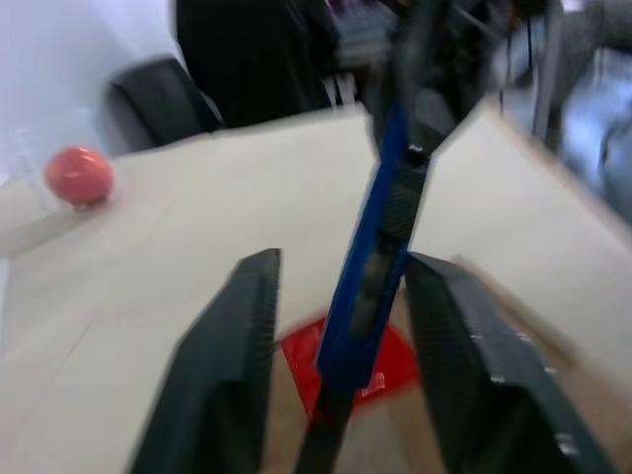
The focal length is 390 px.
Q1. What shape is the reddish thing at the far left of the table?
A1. Round, like a ball

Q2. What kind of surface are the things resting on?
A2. They are on a pale, cream-coloured tabletop.

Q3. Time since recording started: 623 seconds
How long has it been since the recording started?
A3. It has been 623 seconds since the recording started.

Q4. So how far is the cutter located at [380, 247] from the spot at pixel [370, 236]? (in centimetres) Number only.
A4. 0.4

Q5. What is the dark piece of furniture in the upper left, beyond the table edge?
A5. A black chair

